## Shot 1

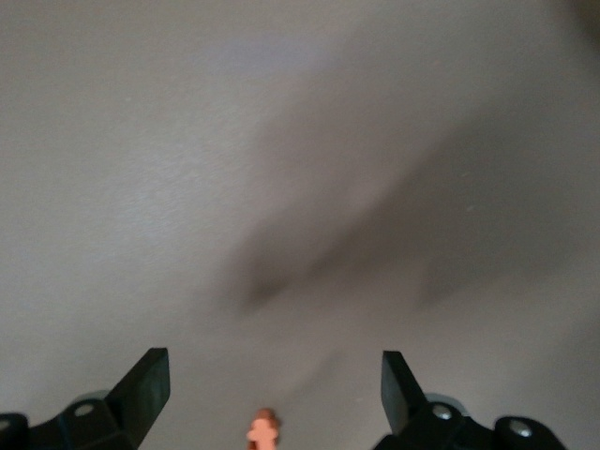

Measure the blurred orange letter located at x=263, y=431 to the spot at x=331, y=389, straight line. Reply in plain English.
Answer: Roughly 4.6 cm.
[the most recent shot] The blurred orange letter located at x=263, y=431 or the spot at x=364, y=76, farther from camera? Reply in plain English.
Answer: My answer is the blurred orange letter located at x=263, y=431.
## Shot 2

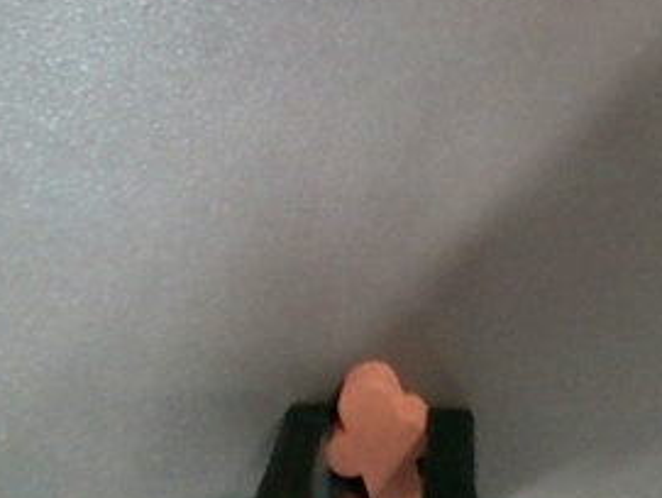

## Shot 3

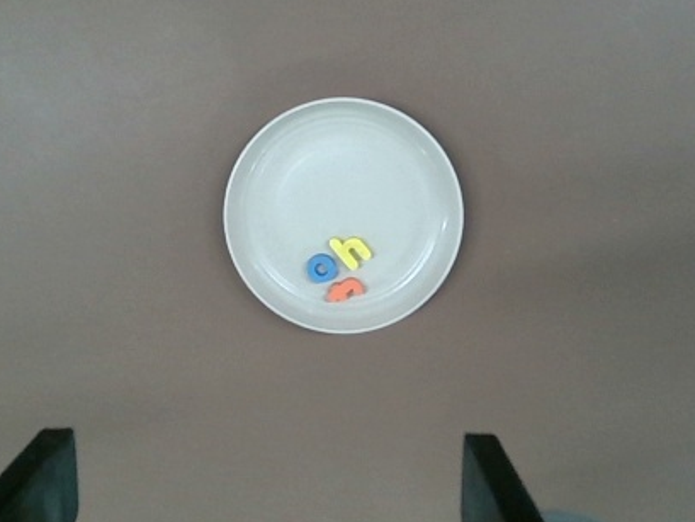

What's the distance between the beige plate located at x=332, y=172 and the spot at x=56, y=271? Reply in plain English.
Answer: About 26.4 cm.
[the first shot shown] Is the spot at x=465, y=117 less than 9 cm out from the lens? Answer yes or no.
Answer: No.
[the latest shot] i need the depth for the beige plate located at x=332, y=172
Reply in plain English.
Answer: 55.4 cm, roughly.
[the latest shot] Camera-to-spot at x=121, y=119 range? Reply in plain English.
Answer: About 54.9 cm from the camera.
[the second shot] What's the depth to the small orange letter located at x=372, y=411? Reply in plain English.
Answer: About 15.5 cm.
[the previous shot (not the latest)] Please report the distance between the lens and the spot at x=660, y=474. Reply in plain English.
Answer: The camera is 15.9 cm from the spot at x=660, y=474.
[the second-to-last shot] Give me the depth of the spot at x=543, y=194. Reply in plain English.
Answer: Its depth is about 14.5 cm.
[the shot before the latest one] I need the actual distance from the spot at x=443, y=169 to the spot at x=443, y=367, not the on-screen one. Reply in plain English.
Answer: Approximately 3.3 cm.
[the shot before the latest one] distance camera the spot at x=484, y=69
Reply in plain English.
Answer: I'd say 14.0 cm.
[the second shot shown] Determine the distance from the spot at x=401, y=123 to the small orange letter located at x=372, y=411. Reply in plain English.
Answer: ~4.6 cm
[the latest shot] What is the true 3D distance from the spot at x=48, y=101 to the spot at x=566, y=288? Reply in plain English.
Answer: That's roughly 47.6 cm.
